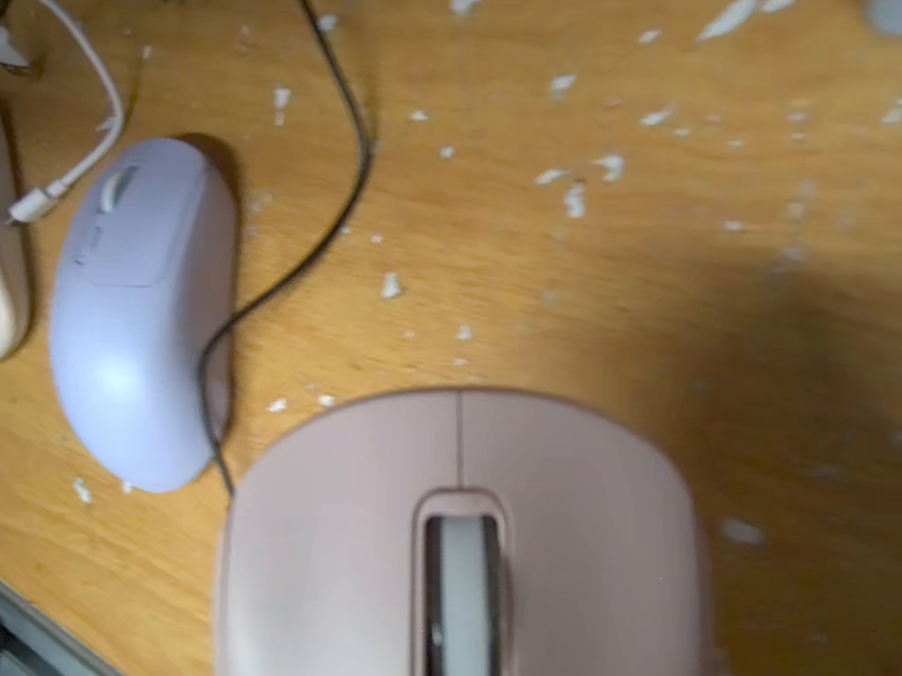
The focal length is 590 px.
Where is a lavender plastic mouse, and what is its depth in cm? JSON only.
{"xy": [143, 297], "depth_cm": 17.7}
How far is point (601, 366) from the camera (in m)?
0.15
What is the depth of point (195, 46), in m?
0.21
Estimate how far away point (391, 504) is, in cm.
6.5
